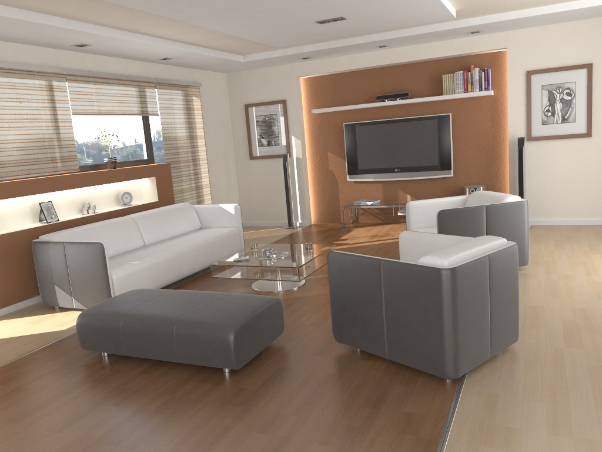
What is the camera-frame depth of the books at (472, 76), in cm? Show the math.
Edges: (472, 64), (472, 92)
Physical size across the line of sight ≈ 37.5 cm
Apparent size = 92 - 64 = 28 px
Focal length ≈ 520 px
Depth = focal length * physical size / apparent size = 520 * 37.5 / 28 = 696.4 cm
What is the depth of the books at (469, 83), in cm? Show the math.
Edges: (469, 71), (470, 92)
Physical size across the line of sight ≈ 28.0 cm
Apparent size = sqrt((470 - 469)^2 + (92 - 71)^2) = 21 px
Depth = focal length * physical size / apparent size = 520 * 28.0 / 21 = 693.3 cm
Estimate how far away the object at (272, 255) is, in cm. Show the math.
Edges: (261, 254), (288, 256)
Physical size across the line of sight ≈ 25.7 cm
Apparent size = sqrt((288 - 261)^2 + (256 - 254)^2) = 27 px
Depth = focal length * physical size / apparent size = 520 * 25.7 / 27 = 495.0 cm
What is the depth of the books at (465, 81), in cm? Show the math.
Edges: (465, 70), (465, 93)
Physical size across the line of sight ≈ 30.5 cm
Apparent size = 93 - 70 = 23 px
Depth = focal length * physical size / apparent size = 520 * 30.5 / 23 = 689.6 cm
